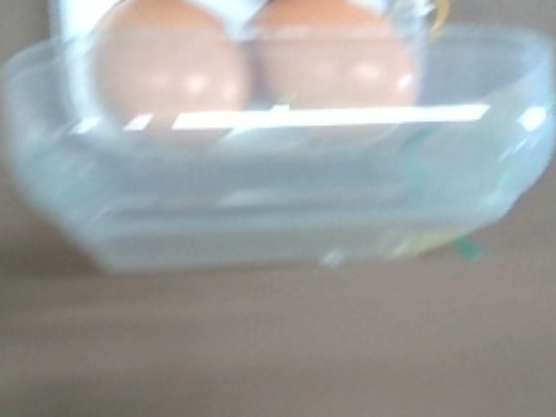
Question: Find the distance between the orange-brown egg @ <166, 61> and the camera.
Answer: Roughly 8.6 in.

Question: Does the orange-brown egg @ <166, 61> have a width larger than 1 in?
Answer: yes

